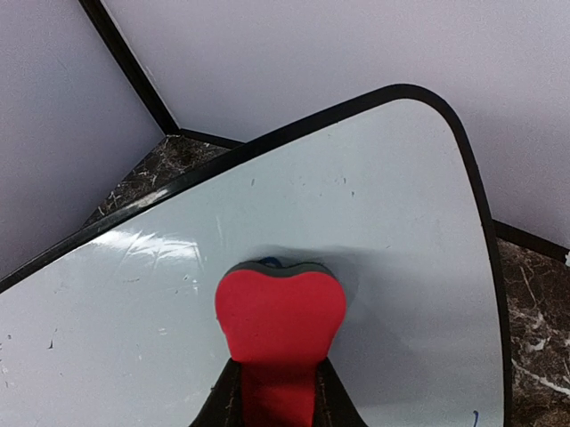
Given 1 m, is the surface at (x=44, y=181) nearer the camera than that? yes
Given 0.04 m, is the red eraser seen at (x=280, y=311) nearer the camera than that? no
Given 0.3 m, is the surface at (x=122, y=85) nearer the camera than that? no
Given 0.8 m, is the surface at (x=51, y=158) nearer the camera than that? yes
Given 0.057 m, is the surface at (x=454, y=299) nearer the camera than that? no
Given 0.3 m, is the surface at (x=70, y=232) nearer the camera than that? no
